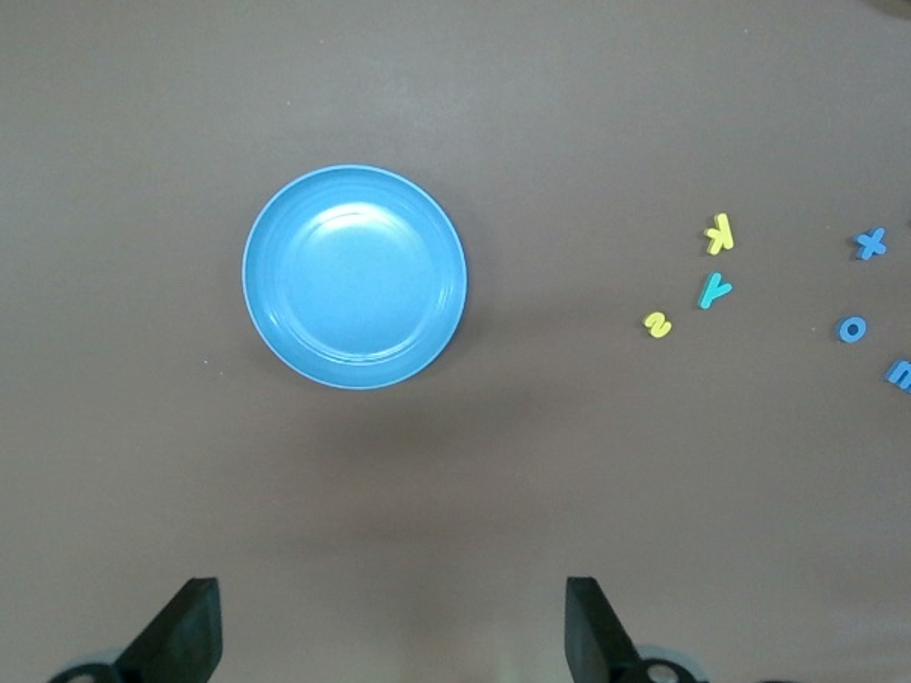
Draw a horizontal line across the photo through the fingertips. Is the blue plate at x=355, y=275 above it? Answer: Yes.
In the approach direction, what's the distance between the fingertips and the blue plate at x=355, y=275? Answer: The forward offset of the blue plate at x=355, y=275 from the gripper's fingertips along the gripper's axis is 381 mm.
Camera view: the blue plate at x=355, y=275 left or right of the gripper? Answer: Relative to the gripper, the blue plate at x=355, y=275 is on the left.
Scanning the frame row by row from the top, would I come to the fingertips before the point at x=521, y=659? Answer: Yes.
